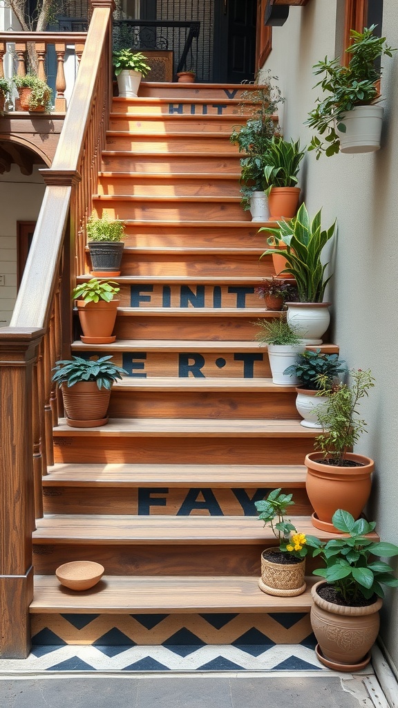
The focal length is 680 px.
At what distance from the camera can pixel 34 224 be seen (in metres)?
7.45

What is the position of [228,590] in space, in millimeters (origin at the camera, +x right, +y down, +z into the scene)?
(99, 802, 2299)

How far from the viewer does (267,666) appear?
82.8 inches

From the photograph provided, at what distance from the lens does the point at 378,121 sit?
7.45 feet

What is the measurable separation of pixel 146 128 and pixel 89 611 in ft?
11.9

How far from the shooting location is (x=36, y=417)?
2342mm

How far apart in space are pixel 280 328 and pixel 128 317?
80cm

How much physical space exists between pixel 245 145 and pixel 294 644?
311 cm

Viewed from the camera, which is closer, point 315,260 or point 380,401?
point 380,401

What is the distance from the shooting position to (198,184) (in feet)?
14.3

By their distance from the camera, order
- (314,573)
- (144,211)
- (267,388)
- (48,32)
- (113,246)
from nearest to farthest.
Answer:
(314,573), (267,388), (113,246), (144,211), (48,32)

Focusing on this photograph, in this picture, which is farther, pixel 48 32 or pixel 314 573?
pixel 48 32

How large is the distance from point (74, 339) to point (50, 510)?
95 centimetres

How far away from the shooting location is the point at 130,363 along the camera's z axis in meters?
3.15

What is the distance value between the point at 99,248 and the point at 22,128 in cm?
256

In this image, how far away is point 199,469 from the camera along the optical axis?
2699 mm

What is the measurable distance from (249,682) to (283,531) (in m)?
0.50

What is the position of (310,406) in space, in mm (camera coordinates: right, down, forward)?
(456, 213, 2771)

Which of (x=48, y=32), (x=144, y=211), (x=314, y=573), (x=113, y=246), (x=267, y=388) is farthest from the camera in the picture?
(x=48, y=32)

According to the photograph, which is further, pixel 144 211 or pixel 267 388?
pixel 144 211

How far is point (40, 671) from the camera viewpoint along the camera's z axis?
6.74 feet

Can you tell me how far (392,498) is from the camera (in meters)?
2.18

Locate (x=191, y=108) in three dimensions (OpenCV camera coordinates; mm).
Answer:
(-62, -1916, 5293)
